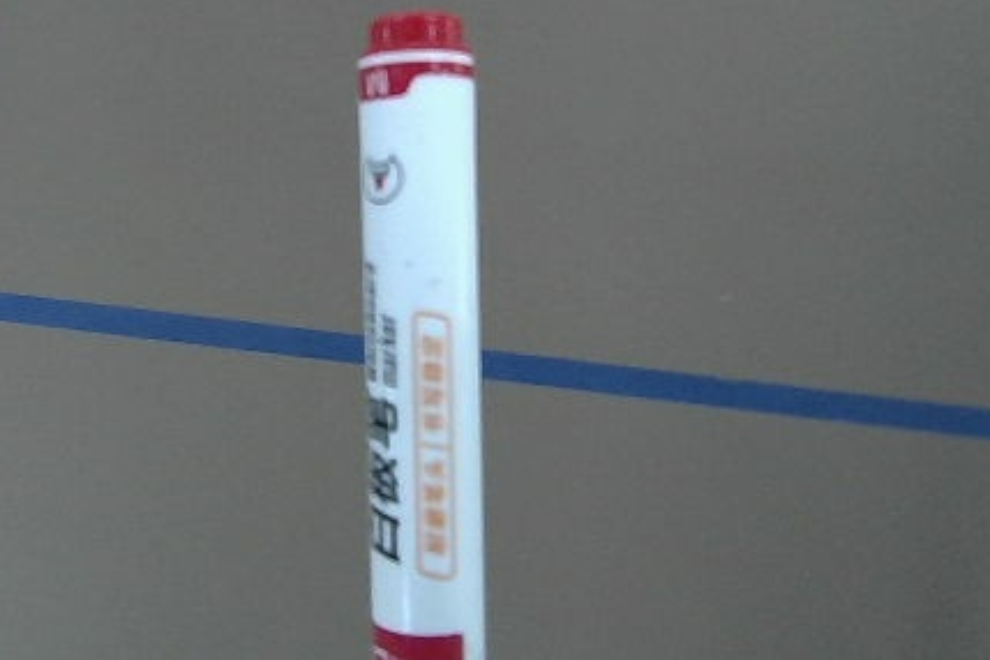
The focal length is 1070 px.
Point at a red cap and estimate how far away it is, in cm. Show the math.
Location: (405, 28)
Endpoints: (370, 32), (462, 32)
Span in the image = 462 - 370 = 92 px
Real span ≈ 1.1 cm
Depth = focal length * real span / span in the image = 1070 * 1.1 / 92 = 12.8 cm
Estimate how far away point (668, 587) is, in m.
0.359
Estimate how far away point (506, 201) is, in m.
0.359
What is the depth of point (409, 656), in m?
0.124
